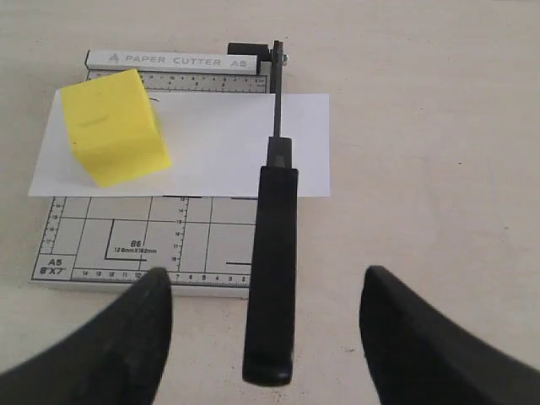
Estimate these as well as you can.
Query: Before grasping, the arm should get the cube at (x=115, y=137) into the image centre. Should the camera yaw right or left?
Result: Left
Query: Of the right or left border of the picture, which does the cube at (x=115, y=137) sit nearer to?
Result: Left
